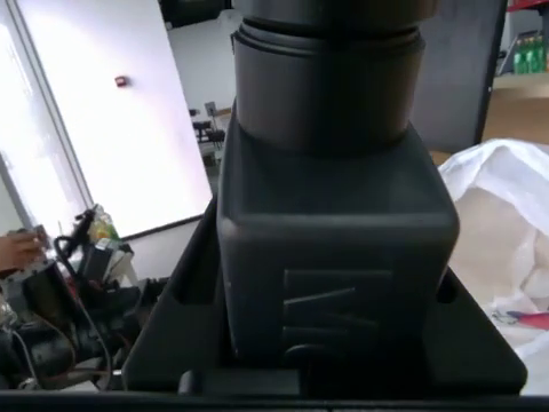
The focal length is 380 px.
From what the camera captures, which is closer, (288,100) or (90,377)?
(288,100)

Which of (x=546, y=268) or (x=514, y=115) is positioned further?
(x=514, y=115)

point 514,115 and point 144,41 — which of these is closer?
point 514,115

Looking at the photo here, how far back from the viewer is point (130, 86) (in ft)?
10.61

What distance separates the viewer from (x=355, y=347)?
0.07 metres

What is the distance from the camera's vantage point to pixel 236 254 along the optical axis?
57 millimetres

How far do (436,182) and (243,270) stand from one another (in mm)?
35

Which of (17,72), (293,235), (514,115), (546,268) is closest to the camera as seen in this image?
(293,235)

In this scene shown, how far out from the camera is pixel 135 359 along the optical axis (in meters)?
0.07

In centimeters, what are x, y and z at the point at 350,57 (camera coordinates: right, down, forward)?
(1.1, -2.2, 5.5)

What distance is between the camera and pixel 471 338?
0.240 feet

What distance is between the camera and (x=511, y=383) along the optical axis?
6.5 cm

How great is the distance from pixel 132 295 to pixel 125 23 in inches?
130.96

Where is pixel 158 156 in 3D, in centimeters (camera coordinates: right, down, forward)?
(-107.6, -46.0, 344.8)

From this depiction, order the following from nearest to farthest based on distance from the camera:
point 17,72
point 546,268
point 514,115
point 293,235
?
point 293,235
point 546,268
point 514,115
point 17,72

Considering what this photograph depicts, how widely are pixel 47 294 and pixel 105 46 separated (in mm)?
3273

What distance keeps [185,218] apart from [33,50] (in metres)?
1.85

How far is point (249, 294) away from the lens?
0.06 meters

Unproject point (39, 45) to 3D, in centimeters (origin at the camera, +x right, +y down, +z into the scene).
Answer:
(-187.7, -128.5, 295.0)

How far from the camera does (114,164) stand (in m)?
3.33

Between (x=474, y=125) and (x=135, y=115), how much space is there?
323.5cm

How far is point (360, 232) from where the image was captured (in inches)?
2.15
